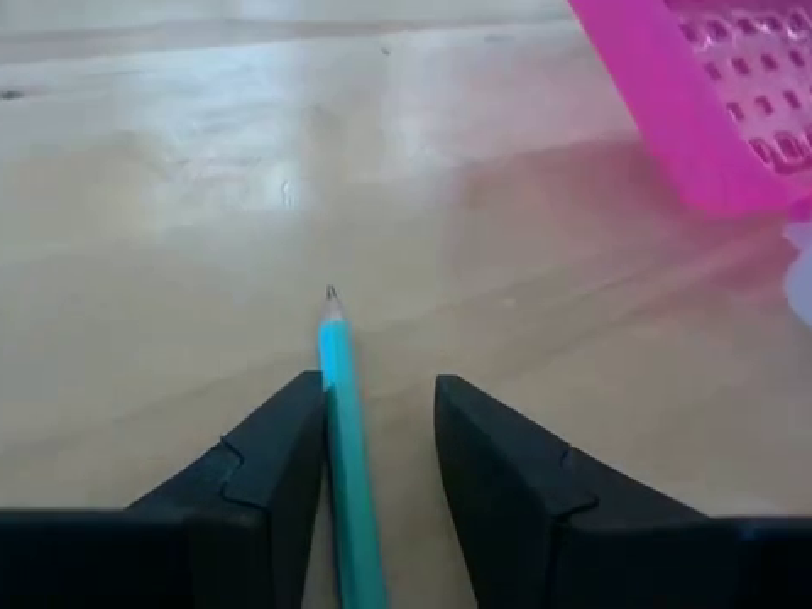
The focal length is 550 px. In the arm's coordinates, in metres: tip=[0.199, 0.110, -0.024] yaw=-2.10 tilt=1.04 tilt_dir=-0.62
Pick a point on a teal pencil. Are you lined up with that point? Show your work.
Teal pencil: pixel (345, 425)
Going straight down, the gripper lands at: (382, 404)
Offset right in the image ≈ -0.010 m
Offset up in the image ≈ -0.013 m
Image right, in the arm's axes = (cos(yaw), sin(yaw)) = (cos(-2.10), sin(-2.10)) = (-0.505, -0.863)
Image up, in the arm's axes = (-sin(yaw), cos(yaw)) = (0.863, -0.505)
Move = offset right · image right + offset up · image up = -0.010 · (-0.505, -0.863) + (-0.013) · (0.863, -0.505) = (-0.006, 0.015) m
Goal = tip + move = (0.199, 0.110) + (-0.006, 0.015) = (0.193, 0.125) m
Length of the move = √((-0.006)² + 0.015²) = 0.016 m
Lined up (within 0.02 m)? 0.016 < 0.02, so yes
